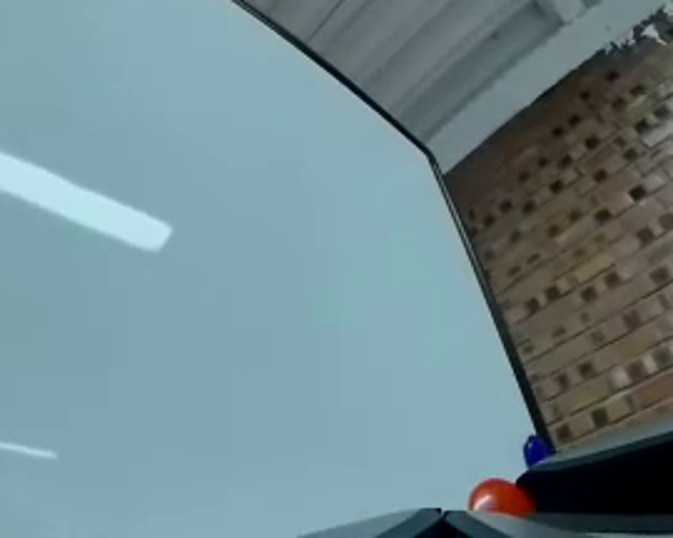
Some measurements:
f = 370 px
1. In terms of distance from the camera, by what margin does pixel [337, 61] exceed pixel [646, 300]? (Unit: inches) A rough figure will do. Reply in plain English.
It's 30 inches farther away.
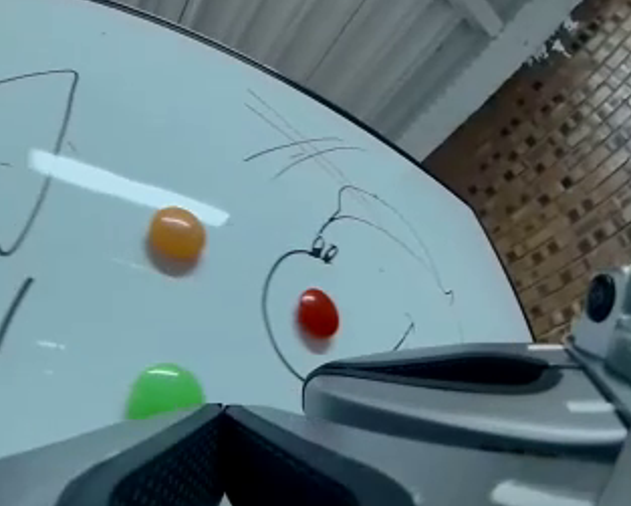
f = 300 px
2. In terms of distance from the camera, by what margin does pixel [494, 206] exceed pixel [65, 253]? (Unit: inches) A rough figure will do. Reply in plain English.
It's 49 inches farther away.
